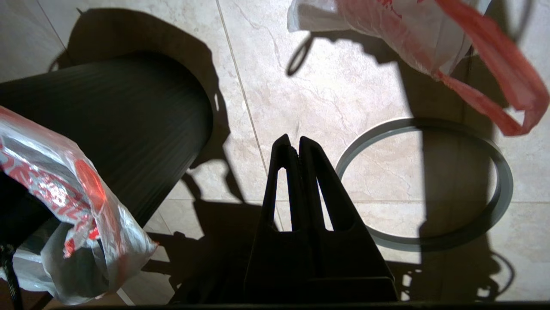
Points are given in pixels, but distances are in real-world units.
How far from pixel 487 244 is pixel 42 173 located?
24.31 inches

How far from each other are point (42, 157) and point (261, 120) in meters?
0.295

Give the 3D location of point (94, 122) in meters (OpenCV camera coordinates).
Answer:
(-0.177, -0.033, 0.268)

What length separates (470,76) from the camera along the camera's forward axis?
34.0 cm

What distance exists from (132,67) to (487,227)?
0.585 metres

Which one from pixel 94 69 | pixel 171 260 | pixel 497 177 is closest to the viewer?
pixel 94 69

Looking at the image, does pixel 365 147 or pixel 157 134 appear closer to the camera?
pixel 157 134

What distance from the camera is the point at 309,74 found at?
1.282 ft

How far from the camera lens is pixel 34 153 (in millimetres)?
207

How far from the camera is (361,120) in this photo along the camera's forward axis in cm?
40.8

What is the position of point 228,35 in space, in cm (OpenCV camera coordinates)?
(-6.7, -17.0, 39.0)

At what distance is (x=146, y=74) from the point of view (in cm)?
36.6

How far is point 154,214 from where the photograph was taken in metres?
0.680

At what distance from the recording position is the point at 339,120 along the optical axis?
41.7 centimetres

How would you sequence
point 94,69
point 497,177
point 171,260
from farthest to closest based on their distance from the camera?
1. point 171,260
2. point 497,177
3. point 94,69

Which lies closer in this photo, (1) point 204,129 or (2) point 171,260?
(1) point 204,129

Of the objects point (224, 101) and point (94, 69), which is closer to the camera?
point (94, 69)

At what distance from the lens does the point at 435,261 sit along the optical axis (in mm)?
523

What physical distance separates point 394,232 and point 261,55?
0.386 meters

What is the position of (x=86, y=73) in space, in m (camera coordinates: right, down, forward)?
(-0.213, -0.093, 0.309)

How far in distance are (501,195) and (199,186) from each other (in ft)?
1.728

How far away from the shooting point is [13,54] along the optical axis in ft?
1.660

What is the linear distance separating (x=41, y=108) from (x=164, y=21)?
23.1 cm
